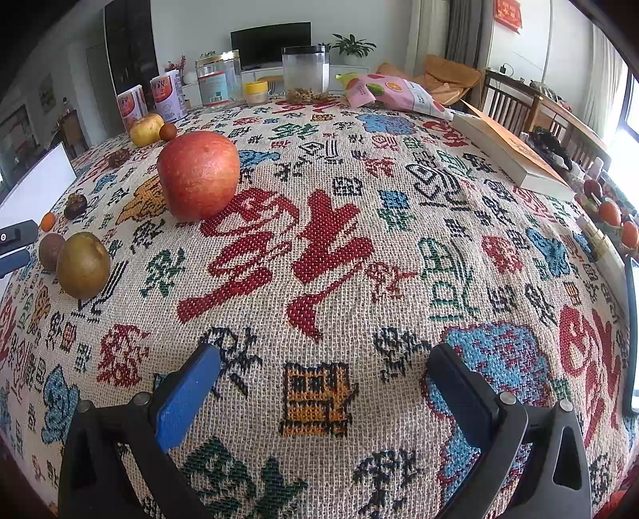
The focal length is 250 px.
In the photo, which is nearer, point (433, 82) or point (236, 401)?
point (236, 401)

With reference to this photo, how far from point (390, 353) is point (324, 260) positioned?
6.6cm

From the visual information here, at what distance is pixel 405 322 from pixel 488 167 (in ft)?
0.84

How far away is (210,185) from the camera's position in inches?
5.27

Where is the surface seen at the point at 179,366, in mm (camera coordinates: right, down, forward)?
(-74, 47, 104)

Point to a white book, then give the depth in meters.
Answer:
(514, 155), 0.215 meters

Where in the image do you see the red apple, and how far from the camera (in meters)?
[198, 176], 0.126 meters

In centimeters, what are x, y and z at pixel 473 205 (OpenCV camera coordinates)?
(12.9, -6.0, 17.8)

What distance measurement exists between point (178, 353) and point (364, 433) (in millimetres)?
98

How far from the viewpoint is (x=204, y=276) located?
138 millimetres

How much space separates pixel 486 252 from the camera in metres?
0.15

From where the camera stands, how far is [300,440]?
8.7 cm

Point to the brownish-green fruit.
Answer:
(82, 264)

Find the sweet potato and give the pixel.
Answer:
[51, 252]

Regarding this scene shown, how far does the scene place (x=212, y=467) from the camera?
0.248ft

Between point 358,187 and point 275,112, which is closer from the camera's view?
point 358,187

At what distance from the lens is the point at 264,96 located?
0.37 metres

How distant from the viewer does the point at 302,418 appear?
9.3 centimetres

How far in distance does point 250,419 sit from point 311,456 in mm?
32

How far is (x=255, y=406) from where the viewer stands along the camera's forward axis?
0.10 meters

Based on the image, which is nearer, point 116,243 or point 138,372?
point 138,372
